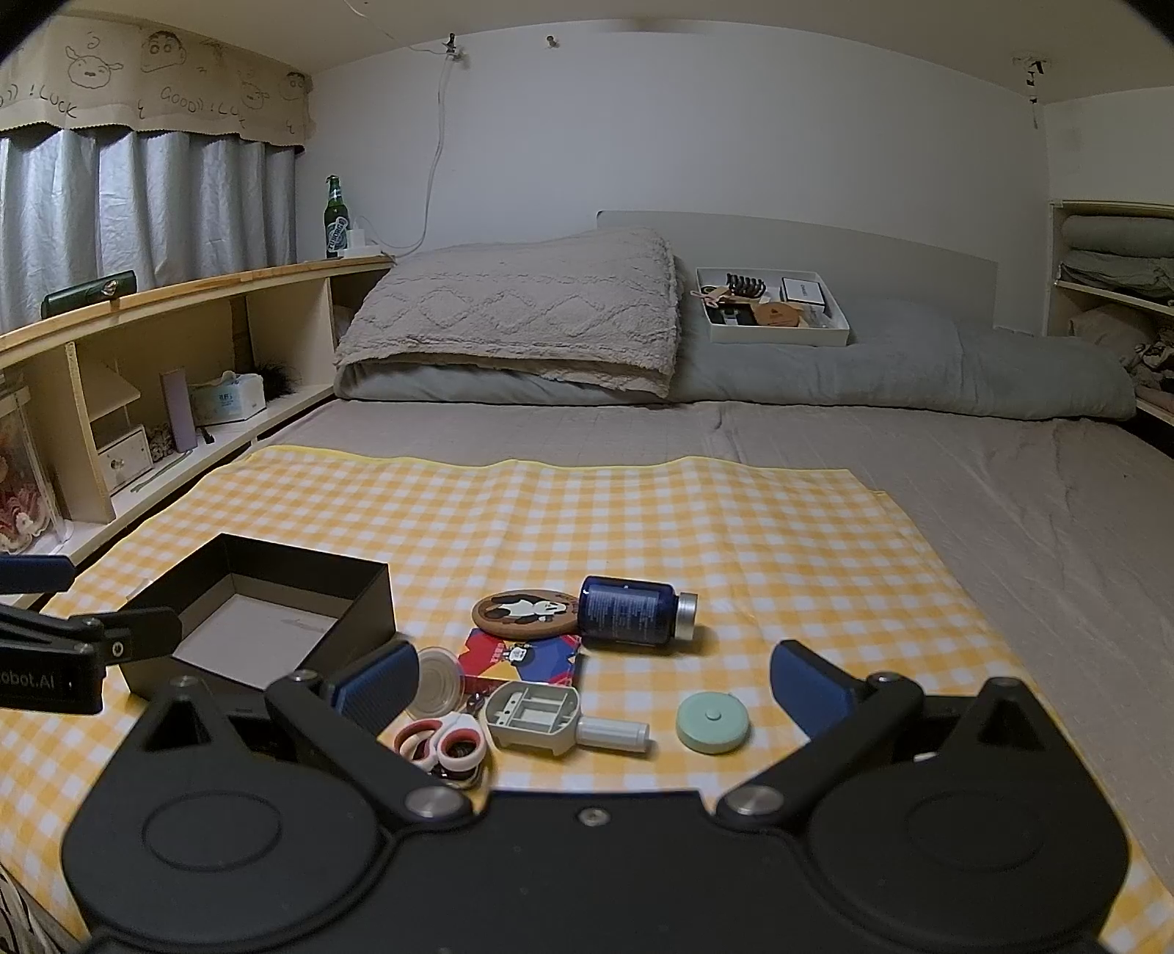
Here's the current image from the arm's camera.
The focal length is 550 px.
Tip to tip, the blue bottle at pixel 617,610 measures about nine centimetres.
A gripper closing on the blue bottle at pixel 617,610 needs an opening of about five centimetres.
Comparing the yellow checked cloth at pixel 813,558 with the silver cap at pixel 687,604, the object at greater depth is the yellow checked cloth.
